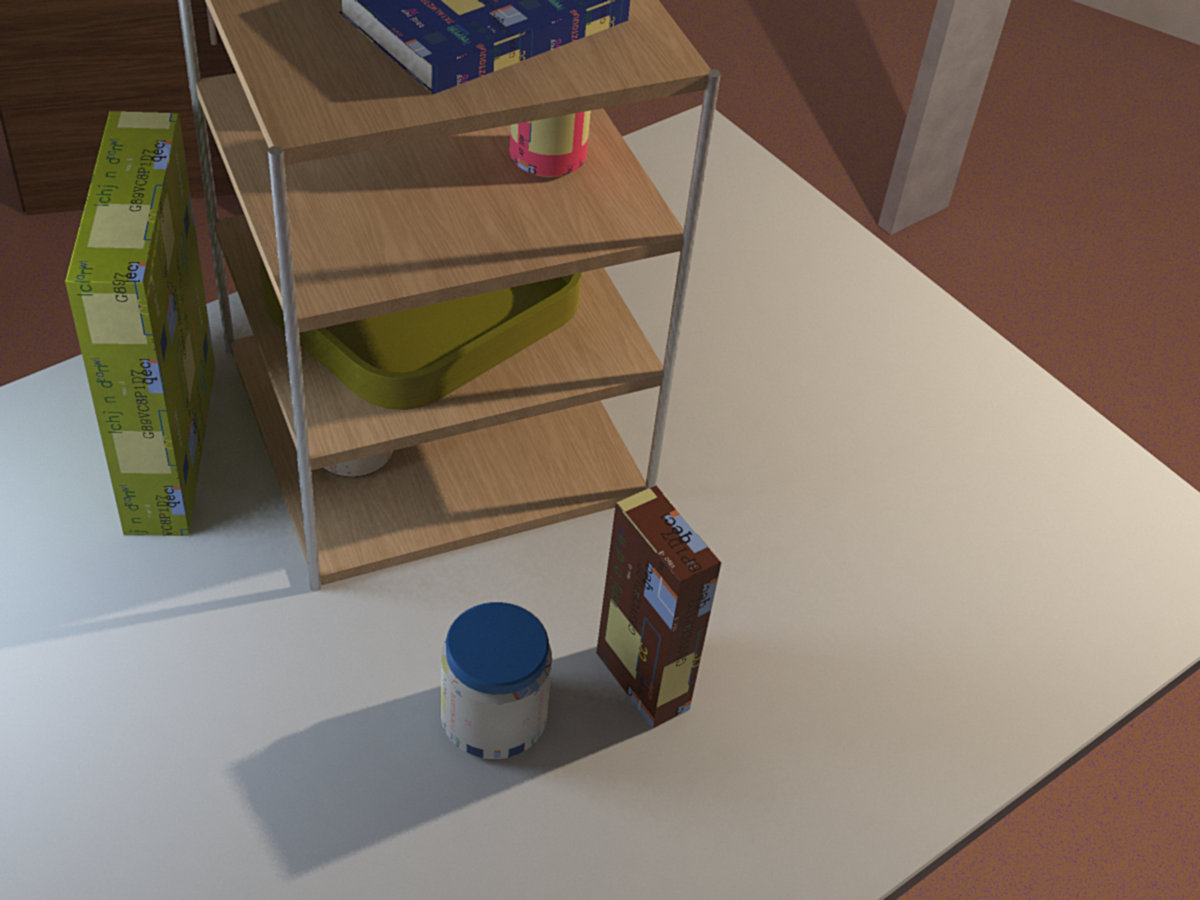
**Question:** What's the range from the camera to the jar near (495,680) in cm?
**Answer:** 119

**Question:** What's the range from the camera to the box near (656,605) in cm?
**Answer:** 120

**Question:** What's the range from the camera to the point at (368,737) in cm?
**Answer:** 127

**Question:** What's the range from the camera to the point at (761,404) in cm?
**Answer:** 156

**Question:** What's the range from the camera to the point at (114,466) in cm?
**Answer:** 132

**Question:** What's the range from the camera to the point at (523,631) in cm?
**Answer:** 122

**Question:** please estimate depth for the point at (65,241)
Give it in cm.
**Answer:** 297

